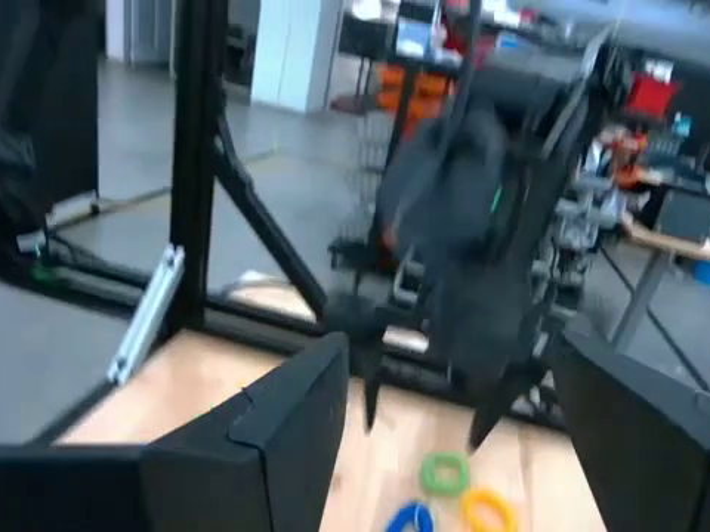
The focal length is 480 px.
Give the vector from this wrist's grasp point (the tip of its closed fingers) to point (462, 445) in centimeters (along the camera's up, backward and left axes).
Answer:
(-17.3, -39.3, -9.4)

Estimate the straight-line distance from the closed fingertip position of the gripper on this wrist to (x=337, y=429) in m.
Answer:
0.031

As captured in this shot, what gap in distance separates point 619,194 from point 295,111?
3.983 m

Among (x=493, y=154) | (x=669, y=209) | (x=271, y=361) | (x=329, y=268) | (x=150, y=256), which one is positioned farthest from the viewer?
(x=329, y=268)

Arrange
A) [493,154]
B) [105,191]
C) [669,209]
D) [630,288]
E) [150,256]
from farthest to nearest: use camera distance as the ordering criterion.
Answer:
[630,288]
[105,191]
[150,256]
[669,209]
[493,154]

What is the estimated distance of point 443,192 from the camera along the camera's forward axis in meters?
0.244

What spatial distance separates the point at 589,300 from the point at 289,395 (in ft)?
10.868

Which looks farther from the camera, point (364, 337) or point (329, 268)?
point (329, 268)

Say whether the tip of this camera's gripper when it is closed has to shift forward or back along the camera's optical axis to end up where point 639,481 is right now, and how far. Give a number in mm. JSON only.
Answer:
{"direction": "back", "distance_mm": 38}

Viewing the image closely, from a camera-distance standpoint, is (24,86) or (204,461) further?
(24,86)

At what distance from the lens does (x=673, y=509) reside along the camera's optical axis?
2.42 inches

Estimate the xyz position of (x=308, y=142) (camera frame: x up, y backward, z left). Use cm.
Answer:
(121.5, -478.3, 44.4)

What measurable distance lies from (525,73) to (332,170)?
4391 millimetres

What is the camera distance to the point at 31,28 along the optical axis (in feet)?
1.533

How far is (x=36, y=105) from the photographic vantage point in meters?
0.527

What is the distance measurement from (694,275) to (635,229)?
2.447 m

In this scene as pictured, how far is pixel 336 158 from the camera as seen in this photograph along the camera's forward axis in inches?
183.35

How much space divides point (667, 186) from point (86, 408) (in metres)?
2.113

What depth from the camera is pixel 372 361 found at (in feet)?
1.088

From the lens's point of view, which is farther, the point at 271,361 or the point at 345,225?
the point at 345,225

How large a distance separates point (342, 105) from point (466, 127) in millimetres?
5051

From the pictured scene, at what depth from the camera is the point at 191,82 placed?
19.08 inches

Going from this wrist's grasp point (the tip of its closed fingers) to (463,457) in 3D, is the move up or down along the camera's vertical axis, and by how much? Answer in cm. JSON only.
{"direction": "down", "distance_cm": 17.9}

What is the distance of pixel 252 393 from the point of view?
7.6cm

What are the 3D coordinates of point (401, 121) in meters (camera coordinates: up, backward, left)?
(0.751, -2.484, -0.248)

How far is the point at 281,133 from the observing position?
4940mm

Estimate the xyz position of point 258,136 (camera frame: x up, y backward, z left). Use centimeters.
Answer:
(123.3, -467.0, 90.7)
